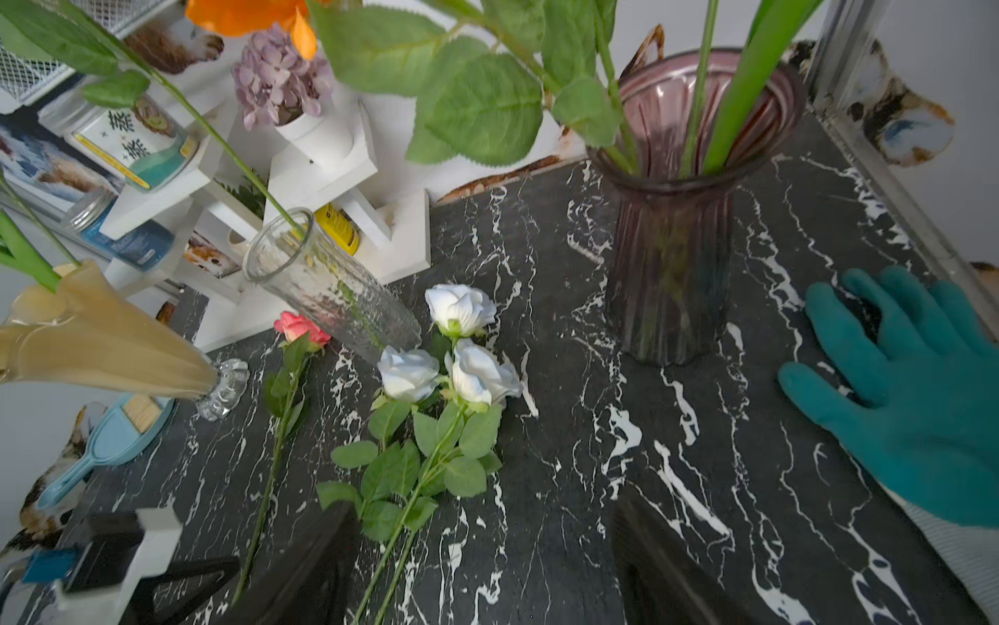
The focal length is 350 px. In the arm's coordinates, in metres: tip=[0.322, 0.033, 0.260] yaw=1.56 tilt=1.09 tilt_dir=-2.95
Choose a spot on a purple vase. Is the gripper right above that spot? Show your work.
Purple vase: pixel (675, 243)
Going straight down, the gripper lands at: (594, 549)
Gap right in the picture ≈ 0.091 m
Gap up in the picture ≈ 0.145 m
Picture right, in the arm's axes = (cos(yaw), sin(yaw)) = (cos(1.56), sin(1.56)) = (0.011, 1.000)
Picture up, in the arm's axes = (-sin(yaw), cos(yaw)) = (-1.000, 0.011)
Move = gap right * picture right + gap up * picture up = 0.091 * (0.011, 1.000) + 0.145 * (-1.000, 0.011) = (-0.144, 0.093) m
New position = tip + move = (0.322, 0.033) + (-0.144, 0.093) = (0.178, 0.126) m
Distance to move = sqrt((-0.144)^2 + 0.093^2) = 0.171 m
Lined up (within 0.02 m)? 0.171 >= 0.02, so no
